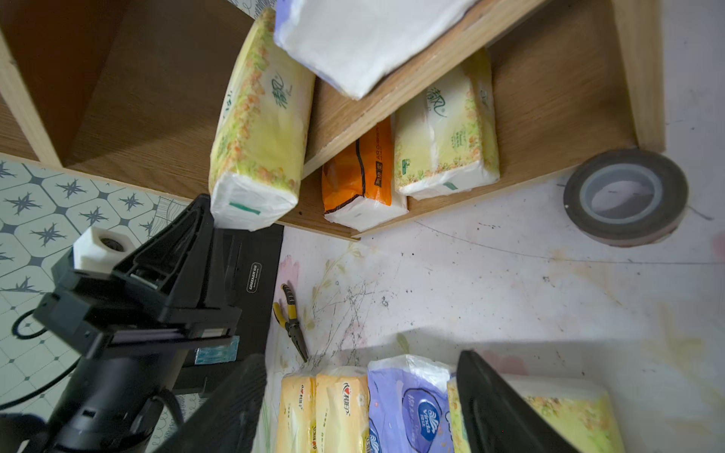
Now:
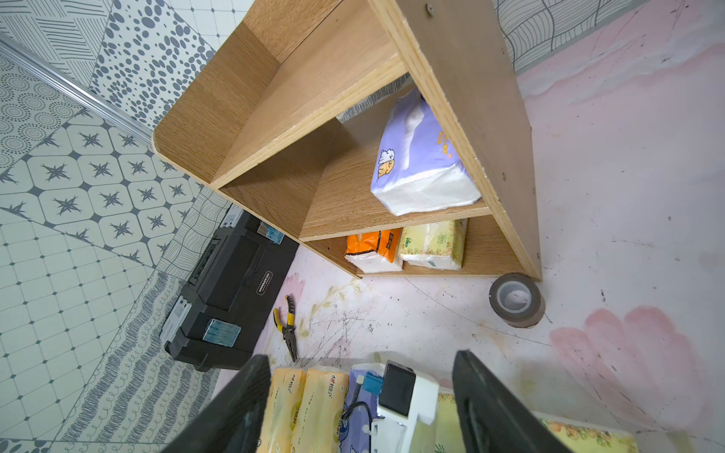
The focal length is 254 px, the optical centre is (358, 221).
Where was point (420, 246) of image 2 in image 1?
[426, 165]
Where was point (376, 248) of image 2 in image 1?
[362, 191]
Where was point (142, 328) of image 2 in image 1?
hidden
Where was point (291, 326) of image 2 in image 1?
[294, 320]
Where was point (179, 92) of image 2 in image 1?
hidden
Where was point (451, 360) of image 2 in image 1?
[512, 327]
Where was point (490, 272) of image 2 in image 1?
[554, 168]
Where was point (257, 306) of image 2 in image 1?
[253, 306]
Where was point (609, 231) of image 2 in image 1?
out of view
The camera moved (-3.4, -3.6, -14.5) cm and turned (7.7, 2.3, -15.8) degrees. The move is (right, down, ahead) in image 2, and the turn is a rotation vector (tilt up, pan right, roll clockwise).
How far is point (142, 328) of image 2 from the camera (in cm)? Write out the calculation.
In image 1: hidden, so can't triangulate
Estimated depth ≈ 66.0 cm
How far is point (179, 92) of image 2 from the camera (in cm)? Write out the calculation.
In image 1: hidden, so can't triangulate
Estimated depth ≈ 67.7 cm
